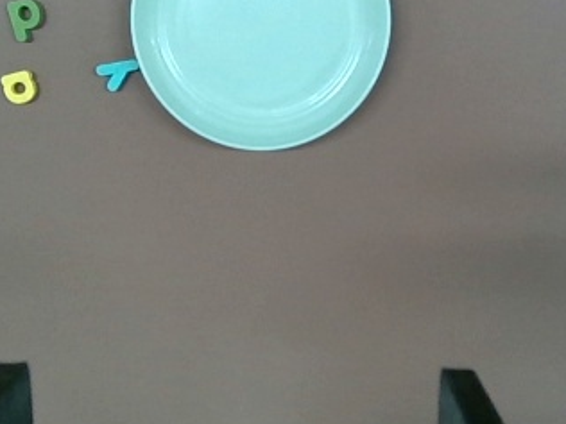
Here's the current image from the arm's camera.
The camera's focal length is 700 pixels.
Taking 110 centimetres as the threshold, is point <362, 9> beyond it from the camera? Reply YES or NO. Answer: NO.
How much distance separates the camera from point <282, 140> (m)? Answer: Maybe 0.547 metres.
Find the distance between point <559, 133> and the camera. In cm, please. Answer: It's 56.2 centimetres away.
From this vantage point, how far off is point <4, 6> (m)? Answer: Around 0.537 metres.
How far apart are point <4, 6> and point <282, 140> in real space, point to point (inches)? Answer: I'd say 9.7 inches.
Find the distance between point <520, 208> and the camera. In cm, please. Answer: Looks like 58.3 centimetres.
